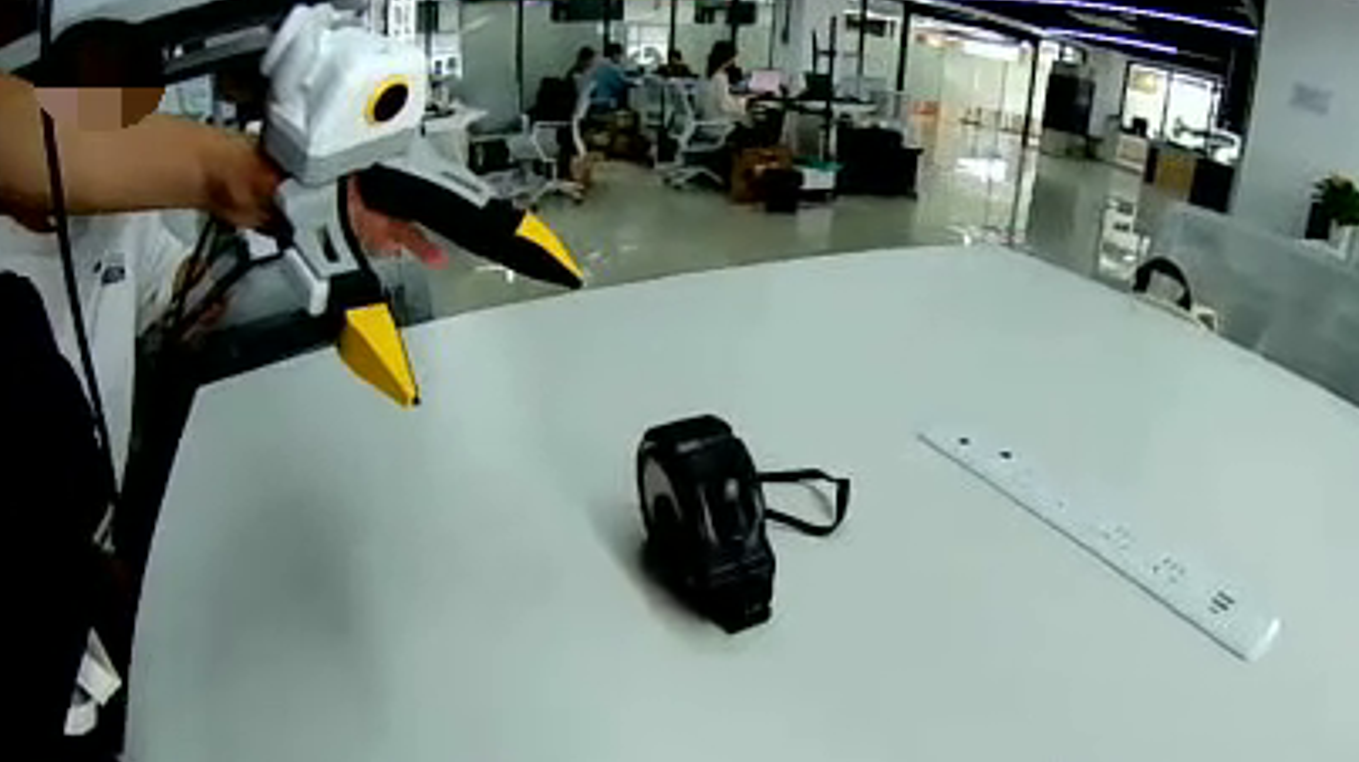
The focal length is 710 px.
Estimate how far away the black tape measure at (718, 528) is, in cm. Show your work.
Real size ≈ 8.0 cm
Opposite edges: (685, 599), (751, 459)
Apparent size = √((751 - 685)² + (599 - 459)²) = 155 px
Depth = focal length · real size / apparent size = 710 · 8.0 / 155 = 36.6 cm
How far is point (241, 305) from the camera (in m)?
0.948
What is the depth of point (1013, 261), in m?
1.059
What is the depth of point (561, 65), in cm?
525.7
